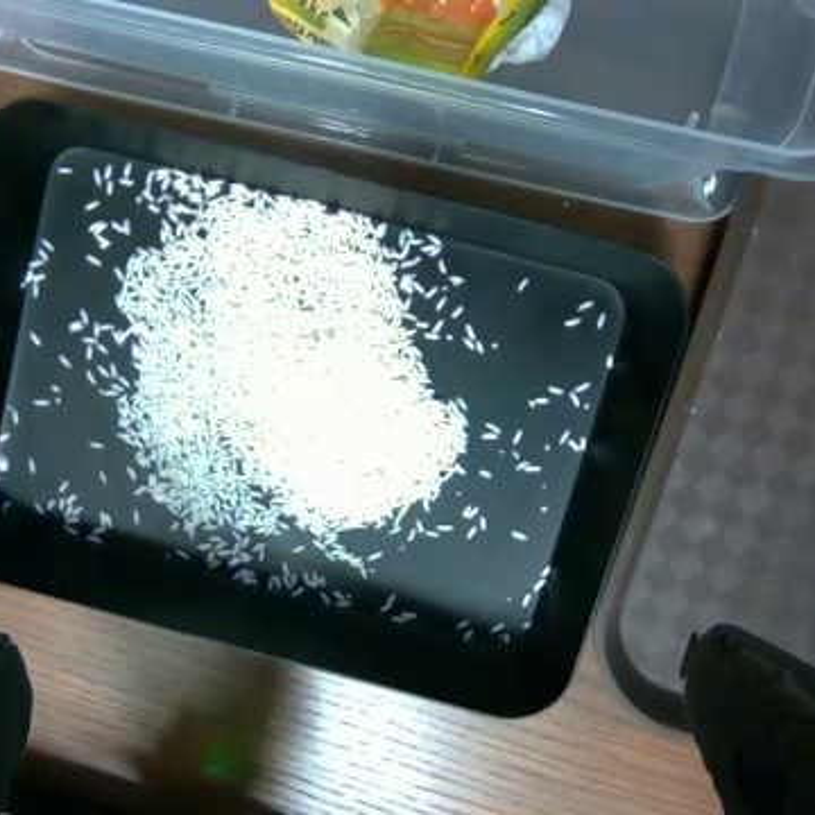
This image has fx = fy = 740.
In 3D, how far are the fingertips from the black tray near (125, 573)? Roughly is fine. Tell me briefly. About 254 mm.
